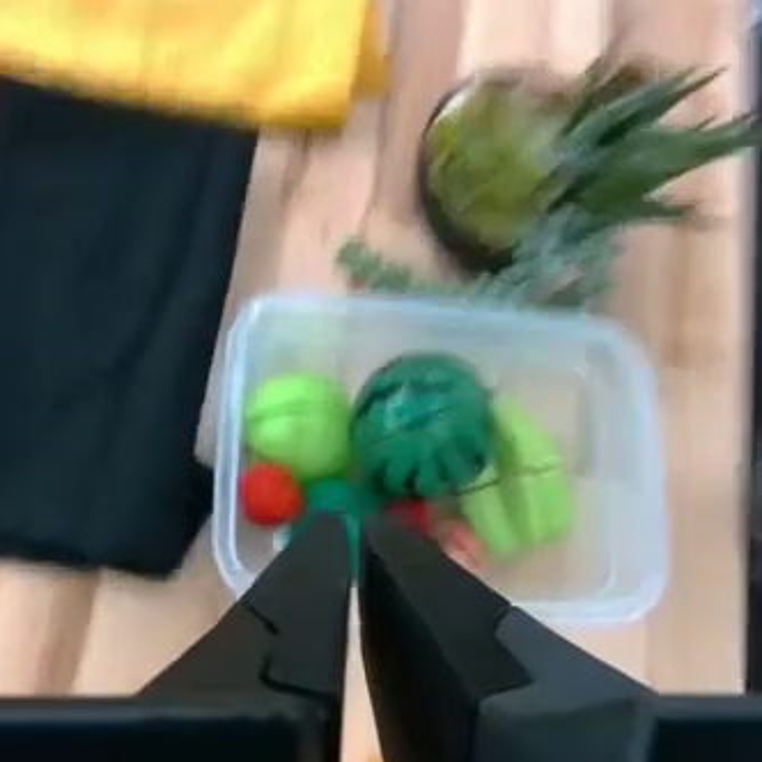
[request] From the camera's view, the small red cherry located at (274, 501) is not on which side of the striped green watermelon: left or right?
[reply] Right
[request] If the striped green watermelon and the small red cherry located at (274, 501) were accidentally swapped, on which side of the striped green watermelon would the small red cherry located at (274, 501) then be, left or right?
[reply] Right
